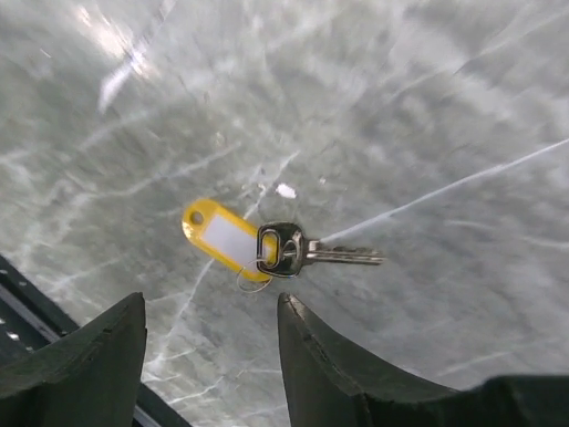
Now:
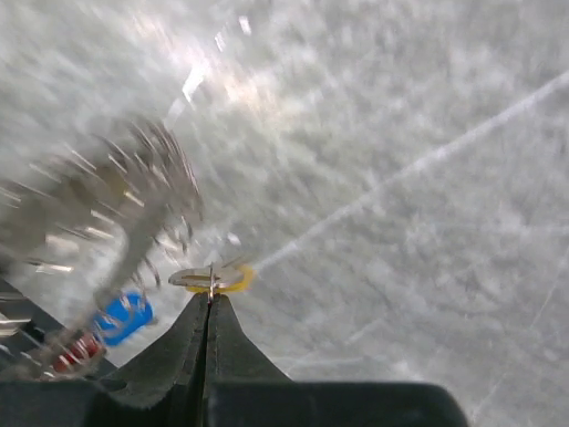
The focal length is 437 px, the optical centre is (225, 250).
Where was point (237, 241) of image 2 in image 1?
[292, 197]
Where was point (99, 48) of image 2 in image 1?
out of view
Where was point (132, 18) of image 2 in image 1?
out of view
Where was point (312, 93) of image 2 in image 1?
out of view
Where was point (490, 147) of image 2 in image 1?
out of view
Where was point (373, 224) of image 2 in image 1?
[542, 200]
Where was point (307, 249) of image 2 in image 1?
[408, 226]
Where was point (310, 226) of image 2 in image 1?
[423, 188]
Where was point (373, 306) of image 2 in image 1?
[499, 331]
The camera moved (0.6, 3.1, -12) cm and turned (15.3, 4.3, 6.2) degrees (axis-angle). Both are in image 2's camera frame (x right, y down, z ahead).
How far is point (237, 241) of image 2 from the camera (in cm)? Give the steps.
Same point in image 1: (292, 197)
Lens distortion: small
Corrected for the turn = (292, 197) rotated by (-15.3, -4.3, -6.2) degrees = (259, 309)
Disparity in y = 309 - 241 = 68 px
Pixels from centre = 309 - 250 = 59 px
Depth = (focal length × move down - pixels from centre × move ahead) / disparity = (437 × 3.1 - 59 × (-12)) / 68 = (1354.7 - (-708)) / 68 = 2062.7 / 68 = 30.3 cm
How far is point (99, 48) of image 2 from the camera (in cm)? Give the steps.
Same point in image 1: out of view, so can't triangulate
Depth by eye ≈ 30.6 cm
